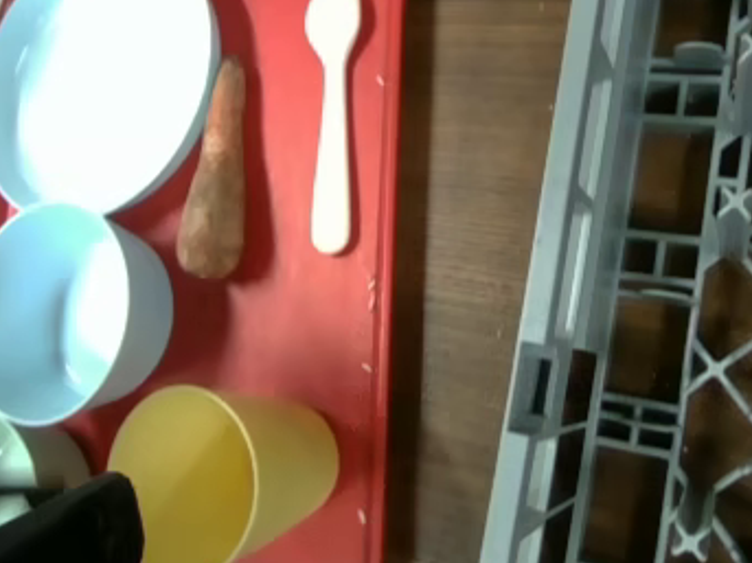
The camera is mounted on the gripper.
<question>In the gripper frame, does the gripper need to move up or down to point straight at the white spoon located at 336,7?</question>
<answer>Up</answer>
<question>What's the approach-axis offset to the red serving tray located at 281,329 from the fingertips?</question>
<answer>25.1 cm</answer>
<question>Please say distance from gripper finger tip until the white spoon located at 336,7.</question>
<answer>34.9 cm</answer>
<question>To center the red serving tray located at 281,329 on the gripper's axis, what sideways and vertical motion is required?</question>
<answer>10.5 cm to the left / 12.3 cm down</answer>
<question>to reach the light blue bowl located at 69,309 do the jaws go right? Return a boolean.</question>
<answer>False</answer>
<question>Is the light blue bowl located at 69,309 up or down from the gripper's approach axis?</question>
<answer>Down</answer>
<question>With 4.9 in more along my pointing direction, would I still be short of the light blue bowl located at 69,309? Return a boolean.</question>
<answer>True</answer>
